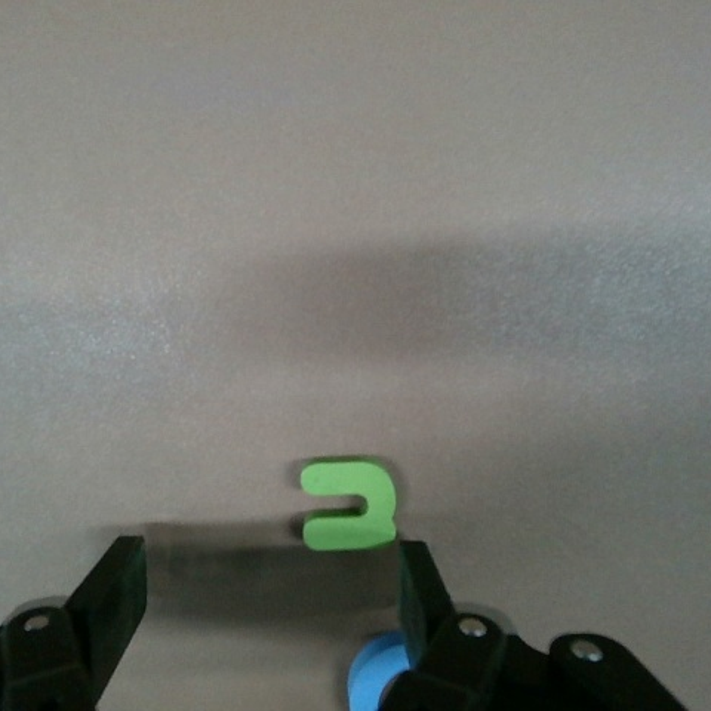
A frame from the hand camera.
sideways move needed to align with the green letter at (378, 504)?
Right by 2.9 centimetres

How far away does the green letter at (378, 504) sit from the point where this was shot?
14.7 centimetres

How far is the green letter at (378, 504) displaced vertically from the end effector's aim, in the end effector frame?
Up by 2.7 centimetres

